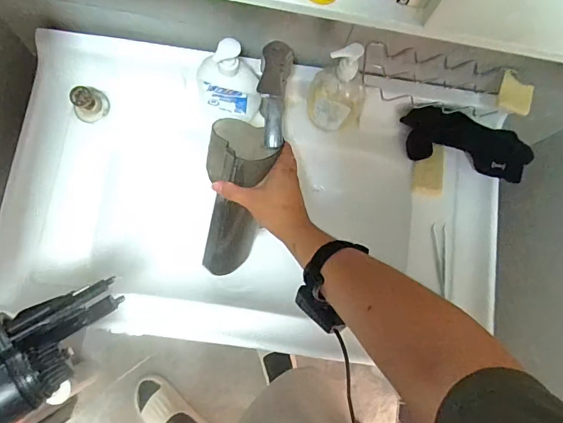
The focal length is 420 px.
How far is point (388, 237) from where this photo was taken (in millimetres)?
765

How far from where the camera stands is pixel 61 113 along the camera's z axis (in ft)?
2.358

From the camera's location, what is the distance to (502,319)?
2.954ft

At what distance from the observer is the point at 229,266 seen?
2.389ft

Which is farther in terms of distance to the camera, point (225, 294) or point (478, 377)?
point (225, 294)

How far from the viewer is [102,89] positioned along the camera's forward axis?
73.8 centimetres

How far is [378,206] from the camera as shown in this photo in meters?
0.776

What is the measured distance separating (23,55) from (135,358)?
1.014 m

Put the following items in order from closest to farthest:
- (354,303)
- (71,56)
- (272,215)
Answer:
(354,303), (272,215), (71,56)

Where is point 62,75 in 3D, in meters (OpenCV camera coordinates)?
(-0.376, -0.234, 0.710)

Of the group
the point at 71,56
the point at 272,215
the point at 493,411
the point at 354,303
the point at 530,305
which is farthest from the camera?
the point at 530,305

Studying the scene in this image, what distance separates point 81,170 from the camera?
0.735 meters

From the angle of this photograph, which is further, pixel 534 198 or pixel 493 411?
pixel 534 198

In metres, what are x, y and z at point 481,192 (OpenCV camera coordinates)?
(0.349, -0.033, 0.738)

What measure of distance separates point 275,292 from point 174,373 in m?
0.823

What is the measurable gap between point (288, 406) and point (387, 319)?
0.354 metres

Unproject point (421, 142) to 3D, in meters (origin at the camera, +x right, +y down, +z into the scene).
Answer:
(0.252, -0.125, 0.755)

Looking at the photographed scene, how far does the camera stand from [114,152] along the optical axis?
0.756 metres

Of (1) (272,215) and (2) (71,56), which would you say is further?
(2) (71,56)

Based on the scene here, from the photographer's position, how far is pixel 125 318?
2.218 feet

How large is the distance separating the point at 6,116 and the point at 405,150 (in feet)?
2.445

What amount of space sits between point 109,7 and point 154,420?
3.909 ft

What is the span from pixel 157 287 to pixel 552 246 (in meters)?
0.751
